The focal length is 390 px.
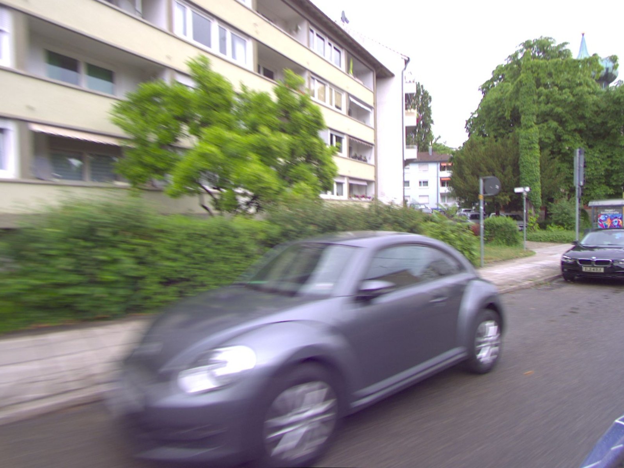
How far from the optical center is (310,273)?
14.6 feet

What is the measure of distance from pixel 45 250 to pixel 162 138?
6026 mm

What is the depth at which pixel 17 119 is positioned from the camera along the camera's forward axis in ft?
33.5

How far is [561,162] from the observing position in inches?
1063

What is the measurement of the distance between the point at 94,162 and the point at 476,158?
2486cm

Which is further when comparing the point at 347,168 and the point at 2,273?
the point at 347,168

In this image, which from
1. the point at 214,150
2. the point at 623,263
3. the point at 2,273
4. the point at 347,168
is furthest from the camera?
the point at 347,168

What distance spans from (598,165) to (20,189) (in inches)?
1349

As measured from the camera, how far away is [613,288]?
915cm

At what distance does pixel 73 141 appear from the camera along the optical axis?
12816mm

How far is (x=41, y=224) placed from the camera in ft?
19.5

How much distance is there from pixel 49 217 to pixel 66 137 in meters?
8.51

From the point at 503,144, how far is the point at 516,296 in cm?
2203

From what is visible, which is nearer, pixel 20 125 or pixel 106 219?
pixel 106 219

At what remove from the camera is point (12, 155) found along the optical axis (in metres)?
10.2

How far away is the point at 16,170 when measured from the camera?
403 inches

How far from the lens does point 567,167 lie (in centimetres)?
2908

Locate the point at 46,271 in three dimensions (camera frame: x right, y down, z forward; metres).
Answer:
(-3.69, 0.50, 5.45)

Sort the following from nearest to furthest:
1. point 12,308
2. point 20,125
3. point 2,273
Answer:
point 12,308, point 2,273, point 20,125

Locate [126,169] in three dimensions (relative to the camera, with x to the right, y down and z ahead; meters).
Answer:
(-5.15, -1.71, 10.77)

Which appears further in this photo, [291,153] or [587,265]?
[291,153]

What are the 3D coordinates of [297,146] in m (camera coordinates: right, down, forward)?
(-0.47, -2.74, 12.59)

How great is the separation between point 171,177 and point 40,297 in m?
4.36
